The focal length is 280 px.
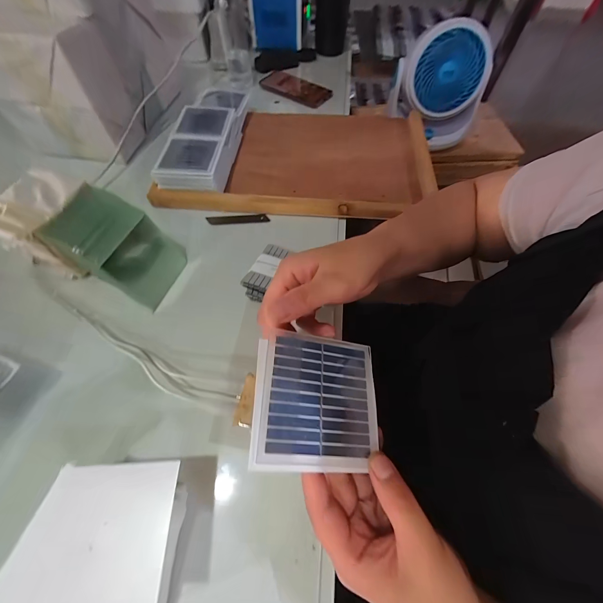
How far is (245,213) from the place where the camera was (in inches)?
18.44

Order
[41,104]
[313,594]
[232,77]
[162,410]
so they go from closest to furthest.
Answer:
1. [313,594]
2. [162,410]
3. [41,104]
4. [232,77]

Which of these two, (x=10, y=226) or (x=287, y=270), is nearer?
(x=287, y=270)

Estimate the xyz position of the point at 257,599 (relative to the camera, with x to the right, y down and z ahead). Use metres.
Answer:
(-0.038, 0.259, 0.243)

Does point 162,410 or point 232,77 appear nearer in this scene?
point 162,410

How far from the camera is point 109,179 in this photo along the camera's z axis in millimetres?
555

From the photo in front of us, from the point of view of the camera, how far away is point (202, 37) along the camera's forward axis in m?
0.671

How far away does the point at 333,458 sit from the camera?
0.190 meters

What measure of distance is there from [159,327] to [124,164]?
38.5 cm

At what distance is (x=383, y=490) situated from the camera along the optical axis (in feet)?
0.602

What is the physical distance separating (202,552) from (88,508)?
0.110 metres

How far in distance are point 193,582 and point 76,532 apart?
0.112 metres

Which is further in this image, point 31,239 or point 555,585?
point 31,239

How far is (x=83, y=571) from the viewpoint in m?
0.196

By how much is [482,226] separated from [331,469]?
0.300m

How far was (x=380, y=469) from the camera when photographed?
0.190 meters

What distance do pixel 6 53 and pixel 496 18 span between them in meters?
1.468

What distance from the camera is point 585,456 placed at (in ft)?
0.530

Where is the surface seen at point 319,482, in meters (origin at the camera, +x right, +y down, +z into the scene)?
(0.012, 0.120, 0.185)

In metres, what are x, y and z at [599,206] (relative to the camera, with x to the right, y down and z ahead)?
(0.200, -0.064, 0.188)

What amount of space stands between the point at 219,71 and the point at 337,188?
0.498 meters

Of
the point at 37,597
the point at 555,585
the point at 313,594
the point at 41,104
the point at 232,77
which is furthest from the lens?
the point at 232,77

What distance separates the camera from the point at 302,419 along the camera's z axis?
195 millimetres
